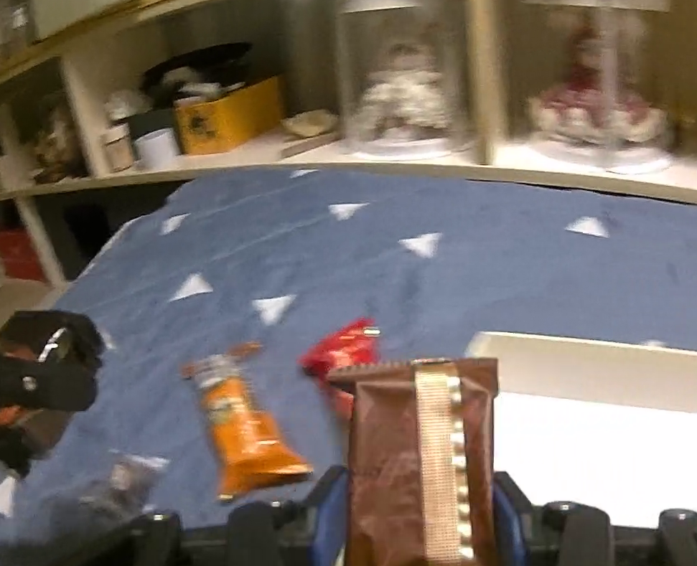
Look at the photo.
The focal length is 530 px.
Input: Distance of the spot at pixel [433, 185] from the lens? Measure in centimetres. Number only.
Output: 58.3
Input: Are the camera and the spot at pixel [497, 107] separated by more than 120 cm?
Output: nope
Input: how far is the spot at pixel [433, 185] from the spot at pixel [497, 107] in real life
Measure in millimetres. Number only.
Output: 132
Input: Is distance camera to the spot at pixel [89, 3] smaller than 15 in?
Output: nope
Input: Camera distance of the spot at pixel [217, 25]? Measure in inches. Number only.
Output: 38.0
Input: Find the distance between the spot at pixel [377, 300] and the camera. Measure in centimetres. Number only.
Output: 44.2
